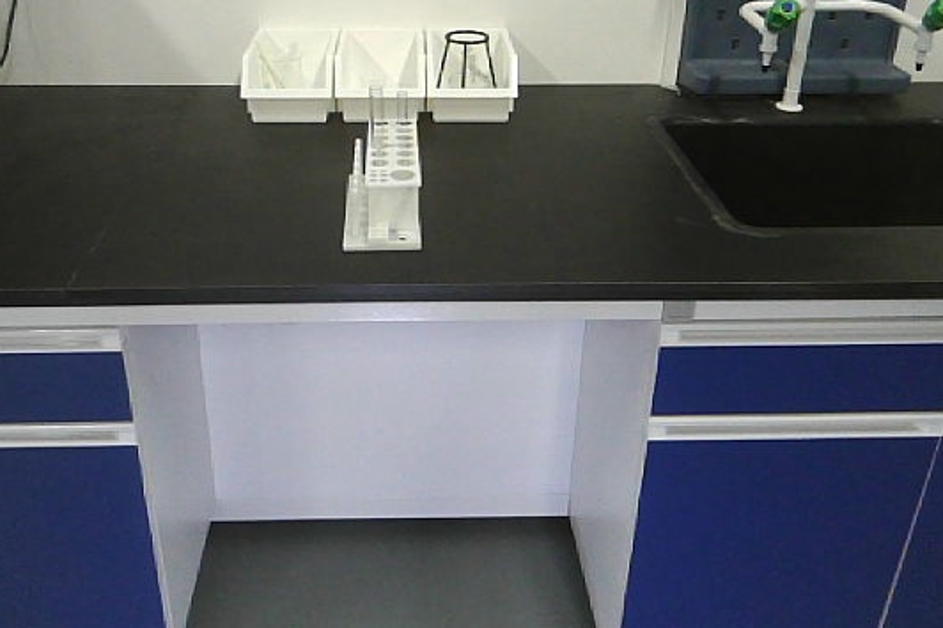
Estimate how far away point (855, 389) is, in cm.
112.8
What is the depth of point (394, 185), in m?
1.09
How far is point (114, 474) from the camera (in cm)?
118.2
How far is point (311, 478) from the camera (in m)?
1.63
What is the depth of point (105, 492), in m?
1.19
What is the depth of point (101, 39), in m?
1.68
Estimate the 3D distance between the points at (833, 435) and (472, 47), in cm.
88.9
